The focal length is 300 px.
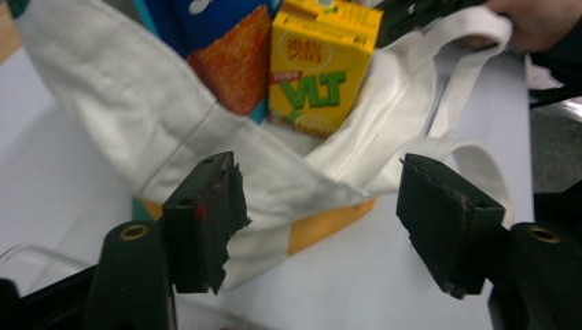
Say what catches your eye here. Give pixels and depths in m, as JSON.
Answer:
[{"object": "juice box", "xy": [319, 68], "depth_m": 0.198}]

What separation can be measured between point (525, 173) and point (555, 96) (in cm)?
96.4

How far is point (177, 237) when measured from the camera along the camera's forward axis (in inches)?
2.79

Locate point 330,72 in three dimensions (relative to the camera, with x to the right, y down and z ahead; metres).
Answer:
(0.026, -0.062, 0.198)

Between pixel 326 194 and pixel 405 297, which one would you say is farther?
pixel 405 297

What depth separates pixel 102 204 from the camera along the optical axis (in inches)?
9.00

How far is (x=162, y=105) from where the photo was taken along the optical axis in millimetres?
121

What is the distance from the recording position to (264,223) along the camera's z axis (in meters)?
0.158

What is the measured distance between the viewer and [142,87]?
11.9cm

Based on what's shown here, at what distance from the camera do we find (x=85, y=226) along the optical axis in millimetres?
220

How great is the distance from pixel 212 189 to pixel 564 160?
53.74 inches

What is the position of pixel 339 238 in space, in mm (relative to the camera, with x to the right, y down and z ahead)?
(38, 57, 232)

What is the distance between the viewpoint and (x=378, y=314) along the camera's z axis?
21.1 centimetres

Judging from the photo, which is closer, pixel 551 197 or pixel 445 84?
pixel 445 84

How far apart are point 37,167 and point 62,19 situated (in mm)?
187

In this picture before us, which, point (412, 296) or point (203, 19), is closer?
point (203, 19)

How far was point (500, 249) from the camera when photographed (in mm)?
70

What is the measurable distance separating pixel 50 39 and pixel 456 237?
0.149m
